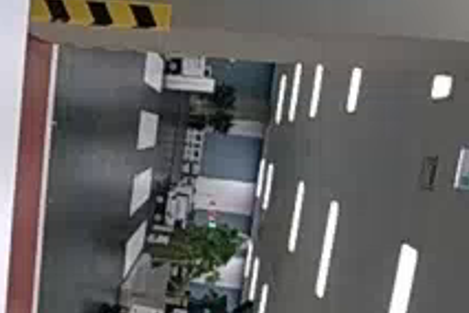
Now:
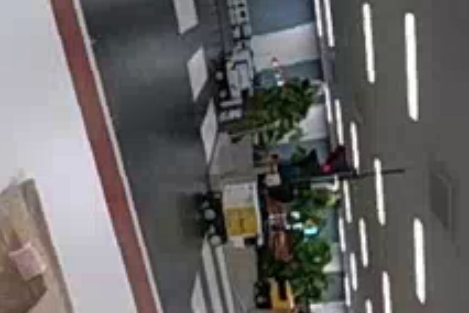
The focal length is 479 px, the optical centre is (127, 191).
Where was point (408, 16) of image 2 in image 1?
[333, 203]
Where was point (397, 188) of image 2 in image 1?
out of view
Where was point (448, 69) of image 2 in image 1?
[356, 260]
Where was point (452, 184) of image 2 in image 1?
out of view
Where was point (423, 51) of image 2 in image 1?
[340, 239]
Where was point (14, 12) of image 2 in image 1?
out of view
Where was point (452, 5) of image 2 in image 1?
[370, 207]
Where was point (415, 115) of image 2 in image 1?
[320, 293]
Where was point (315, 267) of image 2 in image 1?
out of view
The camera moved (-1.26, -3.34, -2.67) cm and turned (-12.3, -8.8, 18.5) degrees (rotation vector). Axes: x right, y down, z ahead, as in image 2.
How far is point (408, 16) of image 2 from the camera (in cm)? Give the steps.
In image 1: (333, 203)
Lens distortion: small
With the camera's turn undone = (333, 203) rotated by (12.3, 8.8, -18.5) degrees = (410, 10)
Parallax in y = 10 − 16 = -6 px, too small to triangulate
Estimated depth ≈ 558.3 cm
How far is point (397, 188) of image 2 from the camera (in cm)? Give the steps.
In image 1: out of view, so can't triangulate
Estimated depth ≈ 740.6 cm
